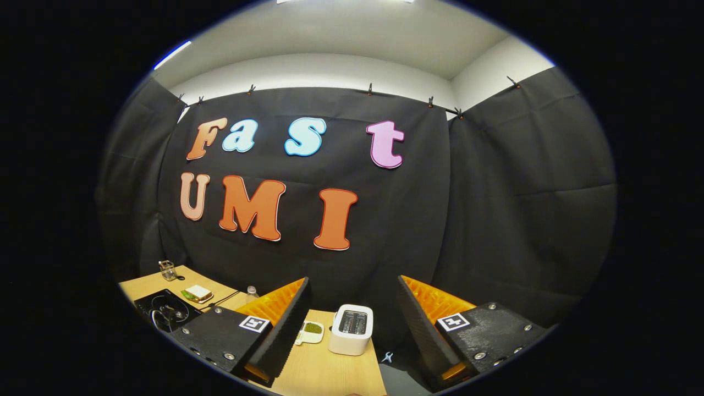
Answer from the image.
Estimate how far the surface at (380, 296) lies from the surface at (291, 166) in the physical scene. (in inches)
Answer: About 30.7 inches.
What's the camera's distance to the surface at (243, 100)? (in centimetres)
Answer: 69.2 centimetres from the camera.
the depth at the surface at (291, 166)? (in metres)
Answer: It's 0.720 metres away.
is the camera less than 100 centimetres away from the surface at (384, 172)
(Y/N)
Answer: Y
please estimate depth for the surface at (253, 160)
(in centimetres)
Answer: I'd say 71.4 centimetres.
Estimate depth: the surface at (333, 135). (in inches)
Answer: The depth is 28.6 inches.
